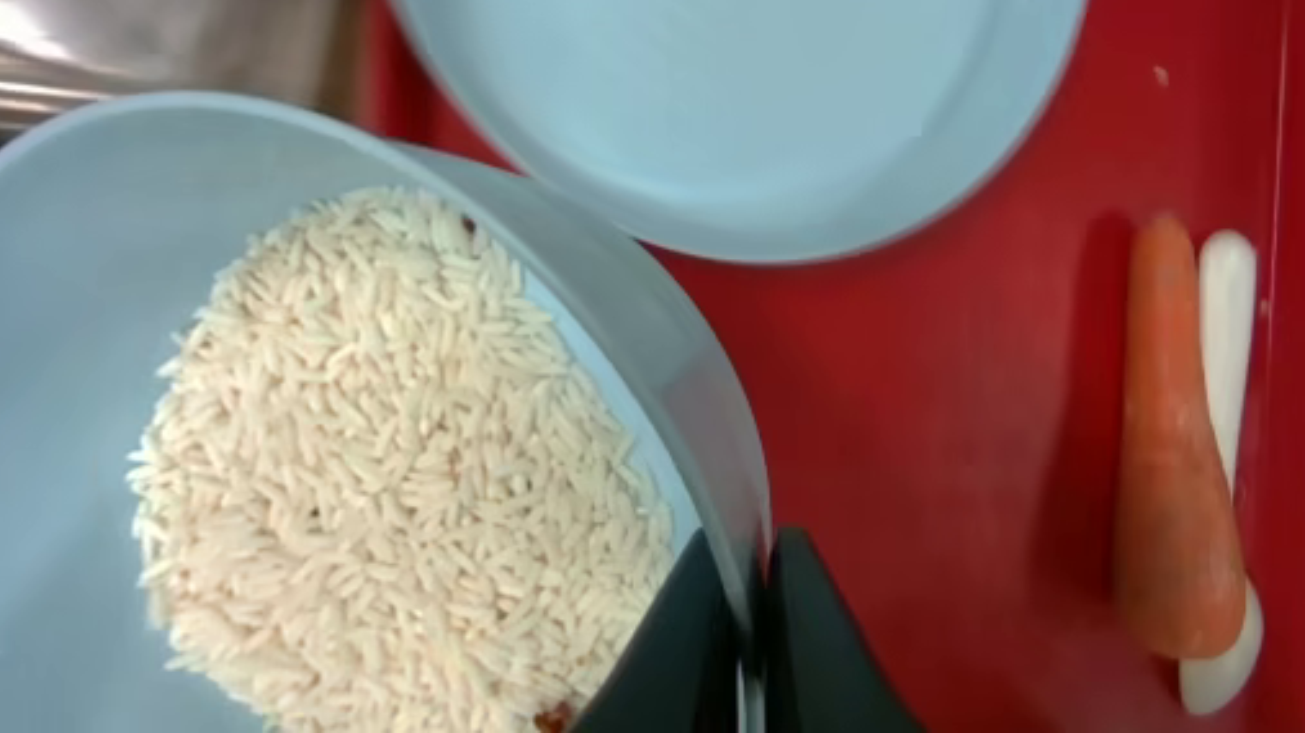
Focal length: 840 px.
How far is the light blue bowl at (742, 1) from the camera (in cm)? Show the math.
True span: about 17.5 cm
Opposite edges: (413, 34), (1074, 34)
Apparent span = 1074 - 413 = 661 px
Distance = focal length * true span / apparent span = 840 * 17.5 / 661 = 22.2 cm
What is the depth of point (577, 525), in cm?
11.7
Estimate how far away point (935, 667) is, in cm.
24.8
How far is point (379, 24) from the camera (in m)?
0.200
